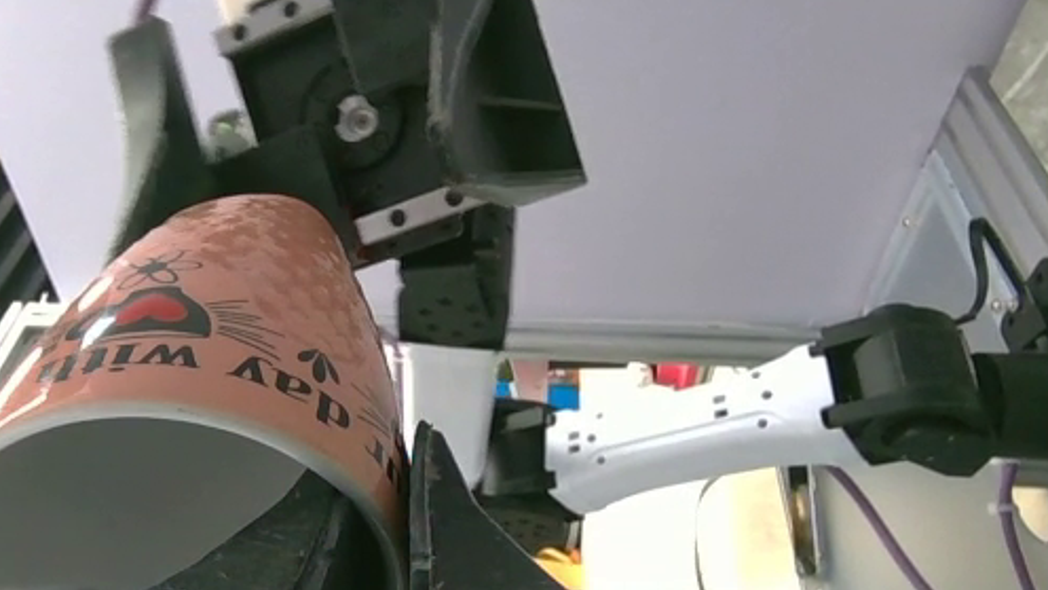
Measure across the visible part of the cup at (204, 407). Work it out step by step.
Real size ≈ 5.6 cm
Opposite edges: (13, 374), (402, 443)
Apparent size = √((402 - 13)² + (443 - 374)²) = 395 px
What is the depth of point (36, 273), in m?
2.956
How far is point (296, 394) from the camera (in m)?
0.110
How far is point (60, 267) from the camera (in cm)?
91.5
